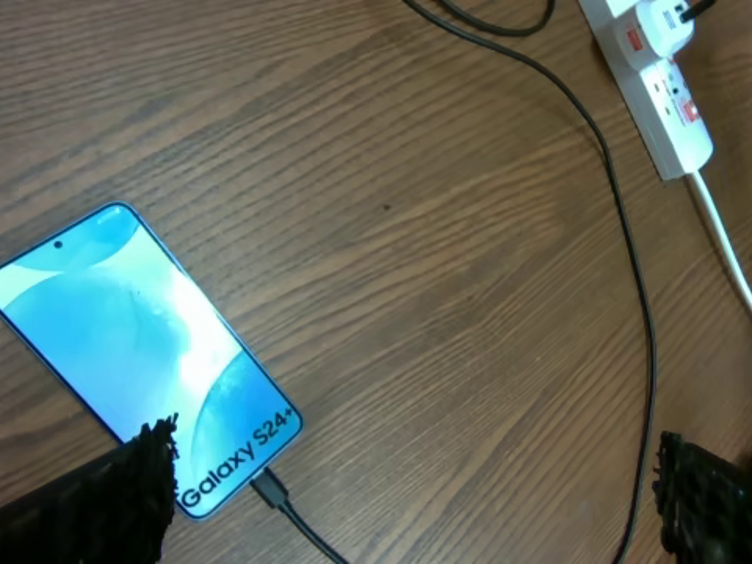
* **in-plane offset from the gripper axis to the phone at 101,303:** Left 157mm, then down 46mm
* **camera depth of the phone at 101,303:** 249mm
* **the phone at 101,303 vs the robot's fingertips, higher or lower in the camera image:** Higher
